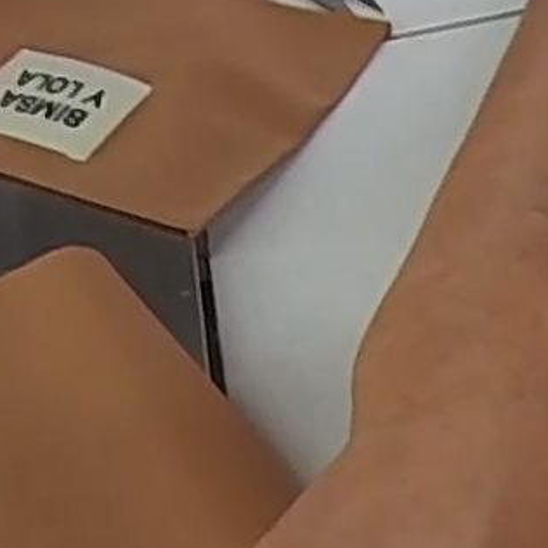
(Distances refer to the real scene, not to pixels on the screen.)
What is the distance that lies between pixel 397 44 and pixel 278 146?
0.237ft

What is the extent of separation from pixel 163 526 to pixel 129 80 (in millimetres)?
181

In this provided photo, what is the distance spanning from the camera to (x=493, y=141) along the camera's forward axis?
0.27 meters

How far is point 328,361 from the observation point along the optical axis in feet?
1.07

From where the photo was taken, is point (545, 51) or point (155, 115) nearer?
point (545, 51)

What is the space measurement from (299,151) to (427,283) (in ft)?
0.54

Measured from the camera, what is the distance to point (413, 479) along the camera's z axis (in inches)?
7.27

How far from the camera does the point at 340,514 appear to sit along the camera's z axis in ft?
0.61

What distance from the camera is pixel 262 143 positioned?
0.38m

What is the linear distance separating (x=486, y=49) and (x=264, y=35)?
0.09 meters

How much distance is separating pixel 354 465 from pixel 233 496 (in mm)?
83

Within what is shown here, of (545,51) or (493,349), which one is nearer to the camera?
(493,349)

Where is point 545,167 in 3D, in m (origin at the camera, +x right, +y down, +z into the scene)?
(0.061, -0.024, 0.245)

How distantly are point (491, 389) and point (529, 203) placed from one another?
0.05 m

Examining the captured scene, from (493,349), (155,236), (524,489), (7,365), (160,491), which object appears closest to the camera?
(524,489)

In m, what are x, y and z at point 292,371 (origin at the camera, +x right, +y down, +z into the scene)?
(0.005, 0.029, 0.324)

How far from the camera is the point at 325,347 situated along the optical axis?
33.1 cm

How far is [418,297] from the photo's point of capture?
226mm

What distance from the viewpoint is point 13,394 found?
0.30 meters

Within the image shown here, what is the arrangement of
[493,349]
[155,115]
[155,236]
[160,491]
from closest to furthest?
[493,349] → [160,491] → [155,236] → [155,115]

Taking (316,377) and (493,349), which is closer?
(493,349)

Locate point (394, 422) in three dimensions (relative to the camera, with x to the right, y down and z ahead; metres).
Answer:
(0.023, 0.028, 0.202)

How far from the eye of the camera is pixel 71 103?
1.269 feet
